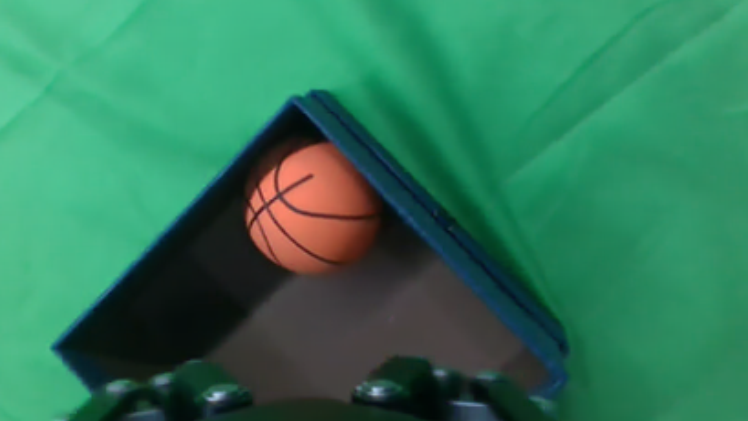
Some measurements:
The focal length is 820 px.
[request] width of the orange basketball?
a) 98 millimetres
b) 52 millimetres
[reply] b
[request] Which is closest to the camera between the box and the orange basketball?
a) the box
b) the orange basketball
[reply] b
